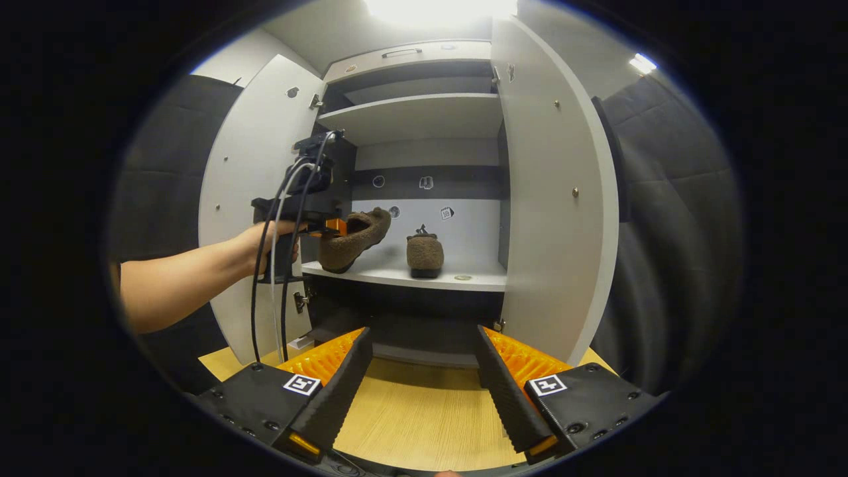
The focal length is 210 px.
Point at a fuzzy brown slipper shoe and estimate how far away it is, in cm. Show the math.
Pixel: (425, 254)
Edges: (407, 251), (442, 251)
Size in pixels = 442 - 407 = 35 px
Actual size: about 7.0 cm
Depth = focal length * actual size / size in pixels = 210 * 7.0 / 35 = 42.0 cm
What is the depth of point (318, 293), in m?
0.507
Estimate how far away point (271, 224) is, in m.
0.219
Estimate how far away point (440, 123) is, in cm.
50.5
